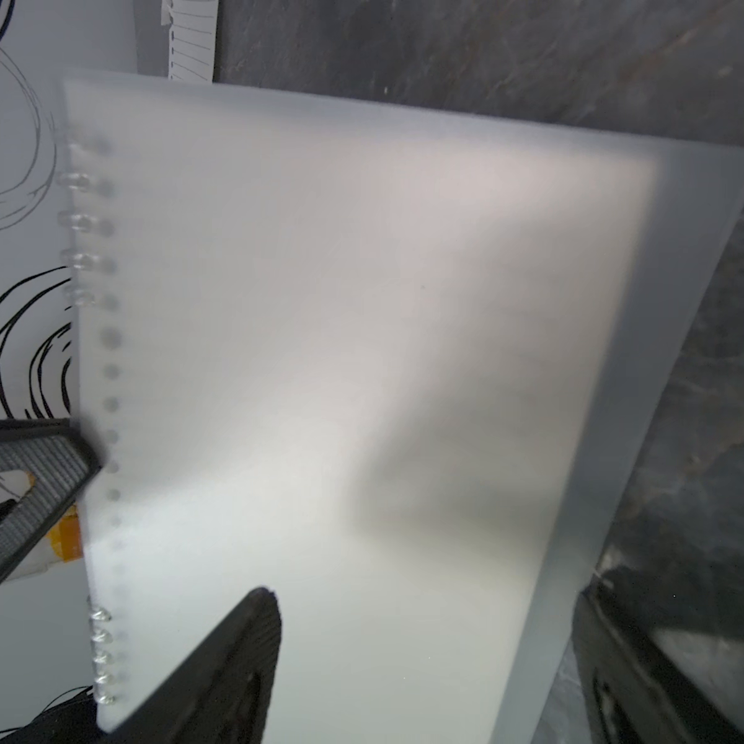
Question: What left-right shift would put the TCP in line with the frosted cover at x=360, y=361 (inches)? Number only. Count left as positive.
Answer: 0.7

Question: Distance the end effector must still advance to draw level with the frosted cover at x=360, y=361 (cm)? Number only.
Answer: 2.7

